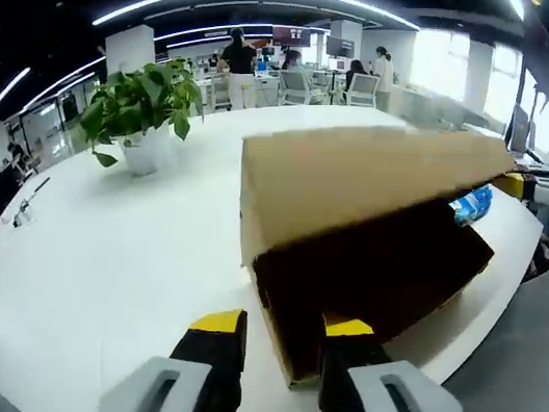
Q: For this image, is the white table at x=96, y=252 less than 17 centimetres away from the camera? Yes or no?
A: no
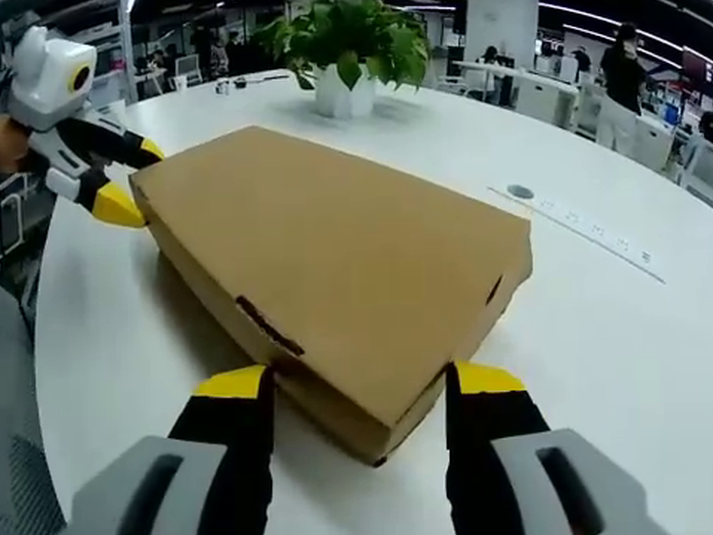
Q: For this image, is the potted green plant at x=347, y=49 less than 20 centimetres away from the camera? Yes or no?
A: no
